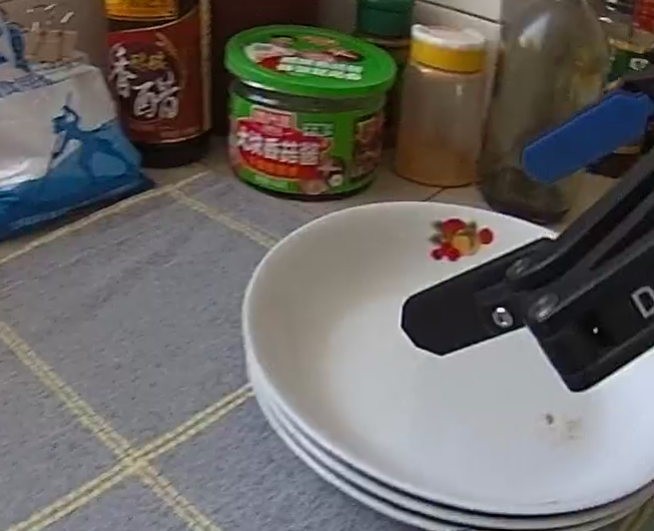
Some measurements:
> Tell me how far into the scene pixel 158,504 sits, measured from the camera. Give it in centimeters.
Roughly 25.4 cm.
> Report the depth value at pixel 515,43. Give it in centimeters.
That's 41.4 cm.
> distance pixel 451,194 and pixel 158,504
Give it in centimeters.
29.8 cm or so.
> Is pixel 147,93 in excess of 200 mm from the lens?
yes
